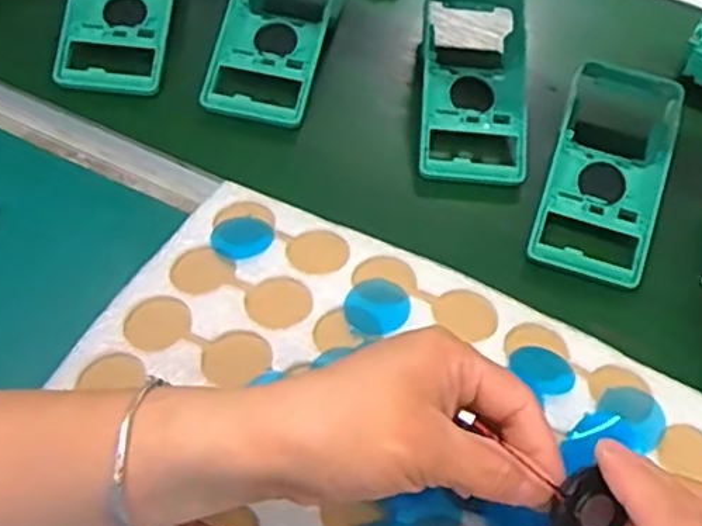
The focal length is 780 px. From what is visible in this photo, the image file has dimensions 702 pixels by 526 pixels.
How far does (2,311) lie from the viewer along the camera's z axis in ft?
1.836

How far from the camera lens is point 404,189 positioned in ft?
1.918

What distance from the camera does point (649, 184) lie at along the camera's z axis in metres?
0.574

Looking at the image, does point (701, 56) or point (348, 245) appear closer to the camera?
point (348, 245)

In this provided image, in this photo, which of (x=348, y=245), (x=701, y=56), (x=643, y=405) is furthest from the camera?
(x=701, y=56)

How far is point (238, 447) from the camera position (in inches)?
10.67

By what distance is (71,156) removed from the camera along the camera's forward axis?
23.19 inches

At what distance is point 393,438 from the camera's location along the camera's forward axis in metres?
0.267

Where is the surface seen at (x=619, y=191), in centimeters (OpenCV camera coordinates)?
(20.0, -5.2, 57.5)

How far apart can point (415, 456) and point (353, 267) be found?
174mm

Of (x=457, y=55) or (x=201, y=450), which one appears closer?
(x=201, y=450)

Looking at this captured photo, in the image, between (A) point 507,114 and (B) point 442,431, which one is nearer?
(B) point 442,431

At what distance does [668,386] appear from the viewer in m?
0.401

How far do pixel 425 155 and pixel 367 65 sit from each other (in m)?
0.119

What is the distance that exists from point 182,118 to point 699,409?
1.411 feet

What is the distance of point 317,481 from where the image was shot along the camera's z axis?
10.52 inches

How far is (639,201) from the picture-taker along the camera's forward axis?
1.863 ft

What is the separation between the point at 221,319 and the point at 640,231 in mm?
312

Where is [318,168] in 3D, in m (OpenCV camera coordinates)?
(-0.023, -0.071, 0.599)

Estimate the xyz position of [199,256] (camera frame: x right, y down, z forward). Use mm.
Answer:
(-83, -3, 436)

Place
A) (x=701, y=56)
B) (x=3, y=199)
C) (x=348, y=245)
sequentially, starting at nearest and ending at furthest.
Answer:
(x=348, y=245) < (x=3, y=199) < (x=701, y=56)

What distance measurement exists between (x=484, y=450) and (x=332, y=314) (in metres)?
0.152

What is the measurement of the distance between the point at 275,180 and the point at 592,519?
14.68 inches
